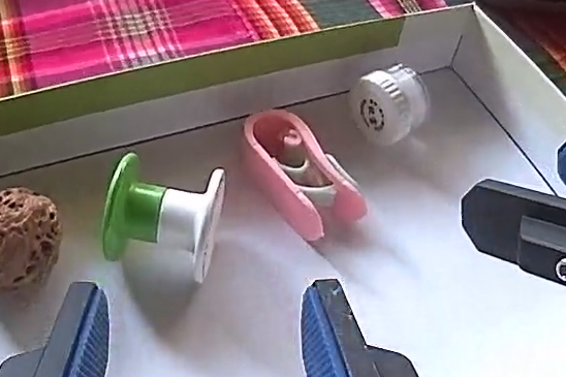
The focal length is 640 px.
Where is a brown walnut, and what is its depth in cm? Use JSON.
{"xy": [13, 238], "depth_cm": 17.1}
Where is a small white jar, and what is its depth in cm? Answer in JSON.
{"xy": [381, 92], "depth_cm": 22.0}
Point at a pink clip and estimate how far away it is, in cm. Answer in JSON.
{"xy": [299, 186], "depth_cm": 20.6}
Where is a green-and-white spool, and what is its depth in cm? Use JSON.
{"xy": [162, 217], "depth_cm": 18.0}
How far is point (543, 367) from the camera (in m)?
0.173
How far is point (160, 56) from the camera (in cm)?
26.9
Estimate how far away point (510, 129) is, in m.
0.240
